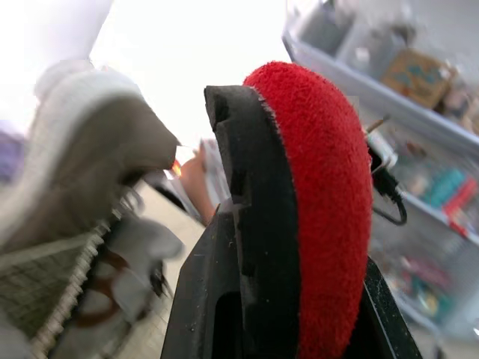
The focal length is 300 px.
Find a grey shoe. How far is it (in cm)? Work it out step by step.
Position in the image: (97, 136)
Opposite edges: (67, 237), (121, 76)
Apparent span = √((121 - 67)² + (237 - 76)²) = 170 px
Real span ≈ 13.4 cm
Distance = focal length · real span / apparent span = 300 · 13.4 / 170 = 23.6 cm
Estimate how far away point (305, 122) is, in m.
0.06
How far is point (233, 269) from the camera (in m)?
0.06
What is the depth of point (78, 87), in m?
0.22
